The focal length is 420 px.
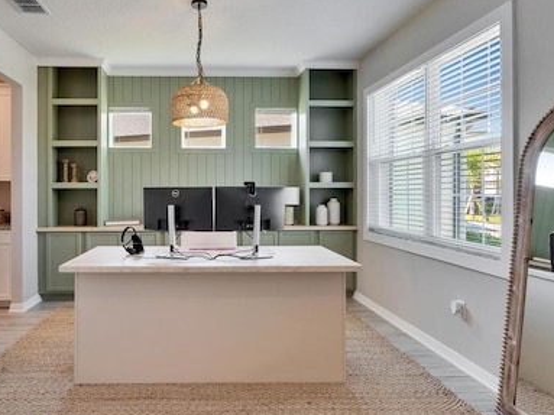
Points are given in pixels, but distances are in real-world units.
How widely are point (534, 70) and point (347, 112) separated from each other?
9.36ft

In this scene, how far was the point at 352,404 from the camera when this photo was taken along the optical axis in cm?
258

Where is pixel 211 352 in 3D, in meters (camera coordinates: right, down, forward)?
(-0.43, 0.92, 2.71)

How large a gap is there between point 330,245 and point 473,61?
8.32 feet

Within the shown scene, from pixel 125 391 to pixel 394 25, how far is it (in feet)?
12.0

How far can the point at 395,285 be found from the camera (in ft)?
13.7

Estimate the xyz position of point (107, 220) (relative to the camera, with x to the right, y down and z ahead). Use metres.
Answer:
(-2.07, 0.16, 4.87)

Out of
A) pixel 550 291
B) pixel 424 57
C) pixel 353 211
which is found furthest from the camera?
pixel 353 211

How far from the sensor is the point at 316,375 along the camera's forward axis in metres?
2.80

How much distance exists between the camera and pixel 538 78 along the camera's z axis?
252 centimetres

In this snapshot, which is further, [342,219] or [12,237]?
[342,219]

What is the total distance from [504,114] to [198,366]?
2439 mm

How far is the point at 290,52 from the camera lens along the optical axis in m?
4.52

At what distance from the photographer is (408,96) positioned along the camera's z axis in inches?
155

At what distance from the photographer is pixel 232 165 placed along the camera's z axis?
5195 millimetres

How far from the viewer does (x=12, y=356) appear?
292 cm

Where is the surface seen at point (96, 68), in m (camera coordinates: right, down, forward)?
(-2.15, -1.65, 4.64)

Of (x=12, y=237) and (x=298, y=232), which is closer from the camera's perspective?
(x=12, y=237)

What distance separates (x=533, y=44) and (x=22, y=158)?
4349mm

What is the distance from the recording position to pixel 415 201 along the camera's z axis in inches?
154

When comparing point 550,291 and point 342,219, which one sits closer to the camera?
point 550,291

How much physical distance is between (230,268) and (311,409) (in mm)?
903

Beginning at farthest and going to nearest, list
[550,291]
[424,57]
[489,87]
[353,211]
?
[353,211], [424,57], [489,87], [550,291]
